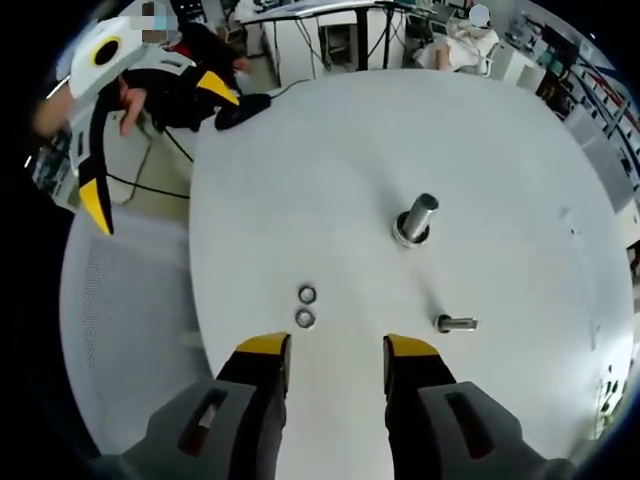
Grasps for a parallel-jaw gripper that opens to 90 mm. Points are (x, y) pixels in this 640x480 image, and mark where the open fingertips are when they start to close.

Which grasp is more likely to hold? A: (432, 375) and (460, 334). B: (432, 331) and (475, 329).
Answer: B

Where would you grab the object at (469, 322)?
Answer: [[442, 345], [467, 304]]

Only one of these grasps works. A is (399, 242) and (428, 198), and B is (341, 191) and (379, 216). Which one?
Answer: A

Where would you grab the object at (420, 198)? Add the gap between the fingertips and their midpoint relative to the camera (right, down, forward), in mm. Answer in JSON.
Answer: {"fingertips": [[397, 208], [436, 234]], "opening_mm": 42, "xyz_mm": [79, -21, 175]}

